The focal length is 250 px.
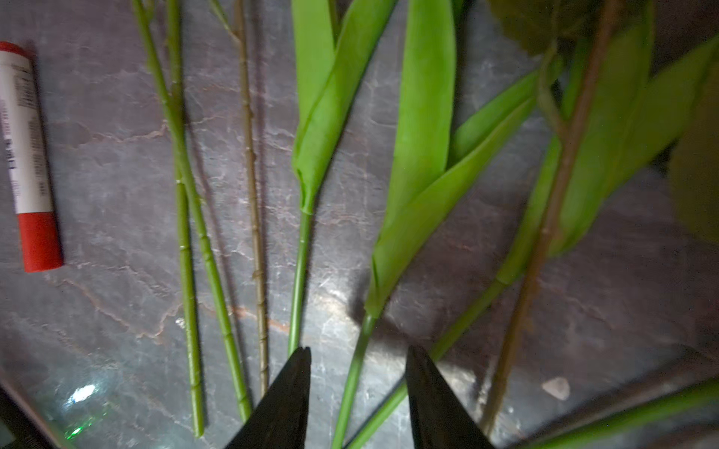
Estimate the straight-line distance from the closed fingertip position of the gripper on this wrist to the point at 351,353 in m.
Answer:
0.028

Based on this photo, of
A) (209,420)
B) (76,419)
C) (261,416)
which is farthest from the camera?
(76,419)

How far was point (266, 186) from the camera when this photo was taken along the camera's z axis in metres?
0.129

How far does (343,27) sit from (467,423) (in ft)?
0.401

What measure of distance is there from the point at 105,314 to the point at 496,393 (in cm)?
23.9

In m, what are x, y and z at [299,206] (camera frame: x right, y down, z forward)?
(-0.027, -0.006, 0.123)

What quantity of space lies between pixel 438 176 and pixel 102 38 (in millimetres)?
217

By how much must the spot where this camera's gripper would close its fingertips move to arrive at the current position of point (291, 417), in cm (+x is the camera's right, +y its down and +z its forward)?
(-1.9, 0.3, -2.2)

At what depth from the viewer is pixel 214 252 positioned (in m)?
0.142

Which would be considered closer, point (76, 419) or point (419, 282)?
point (419, 282)

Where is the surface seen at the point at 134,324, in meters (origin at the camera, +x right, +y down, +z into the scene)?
(-0.145, 0.065, 0.166)

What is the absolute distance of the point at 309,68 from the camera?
100mm

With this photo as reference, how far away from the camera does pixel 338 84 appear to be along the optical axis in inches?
3.93

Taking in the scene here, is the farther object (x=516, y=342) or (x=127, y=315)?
(x=127, y=315)

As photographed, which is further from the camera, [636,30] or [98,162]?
[98,162]

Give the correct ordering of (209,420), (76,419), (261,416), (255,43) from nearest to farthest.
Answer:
(261,416)
(255,43)
(209,420)
(76,419)

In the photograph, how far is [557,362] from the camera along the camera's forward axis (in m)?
0.096

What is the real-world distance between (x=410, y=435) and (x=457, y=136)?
0.124 meters

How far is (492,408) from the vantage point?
0.322ft

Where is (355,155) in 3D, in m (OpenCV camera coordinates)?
(0.000, -0.027, 0.113)

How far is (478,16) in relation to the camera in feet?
0.310

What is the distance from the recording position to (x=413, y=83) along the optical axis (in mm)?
88

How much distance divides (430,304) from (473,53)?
95 mm

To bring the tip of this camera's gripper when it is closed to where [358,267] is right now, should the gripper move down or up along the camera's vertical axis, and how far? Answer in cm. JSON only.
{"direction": "up", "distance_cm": 3.0}

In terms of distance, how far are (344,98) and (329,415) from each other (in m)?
0.141

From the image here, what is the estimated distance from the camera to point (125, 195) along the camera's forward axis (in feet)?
0.523

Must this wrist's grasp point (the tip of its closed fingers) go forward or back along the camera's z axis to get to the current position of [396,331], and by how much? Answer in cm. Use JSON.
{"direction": "forward", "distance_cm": 1.9}
